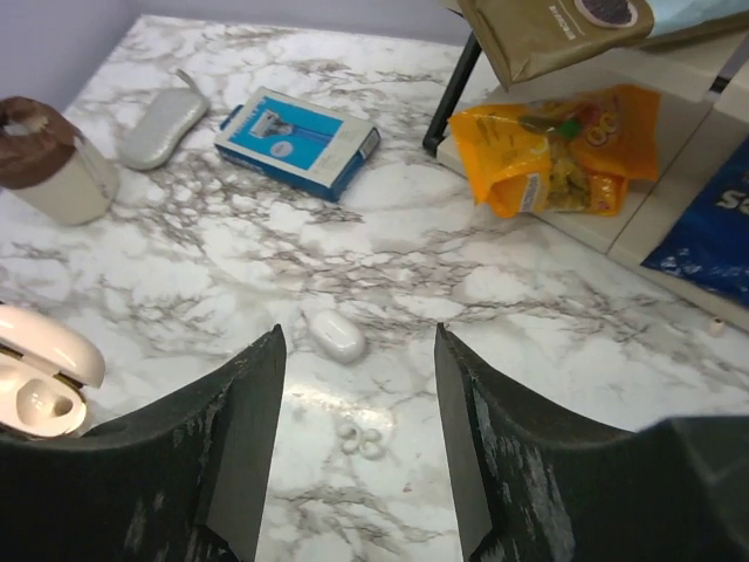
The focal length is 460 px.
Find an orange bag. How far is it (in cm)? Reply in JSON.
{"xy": [559, 155], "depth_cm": 44.6}
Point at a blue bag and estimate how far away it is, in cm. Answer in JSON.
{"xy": [703, 251], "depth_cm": 43.1}
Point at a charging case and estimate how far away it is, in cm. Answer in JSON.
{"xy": [48, 360], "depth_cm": 16.7}
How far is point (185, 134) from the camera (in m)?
0.673
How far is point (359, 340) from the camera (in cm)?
47.4
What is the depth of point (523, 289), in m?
0.496
